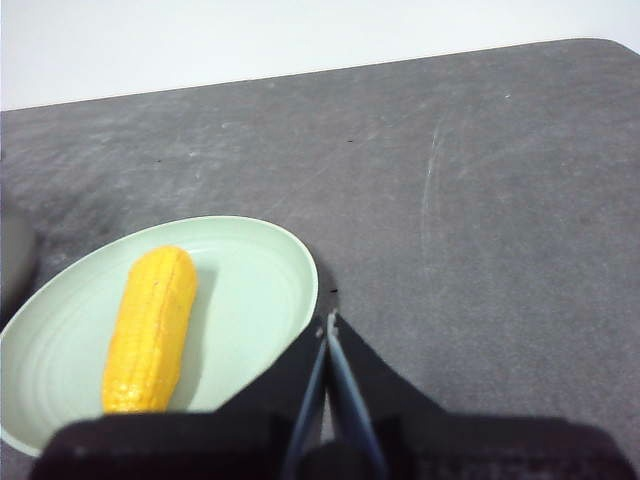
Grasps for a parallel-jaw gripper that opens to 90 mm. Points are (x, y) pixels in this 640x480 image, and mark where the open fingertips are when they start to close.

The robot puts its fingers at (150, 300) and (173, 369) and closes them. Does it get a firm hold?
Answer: No

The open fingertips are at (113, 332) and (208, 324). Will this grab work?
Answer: Yes

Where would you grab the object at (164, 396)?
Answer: [[94, 346], [223, 323]]

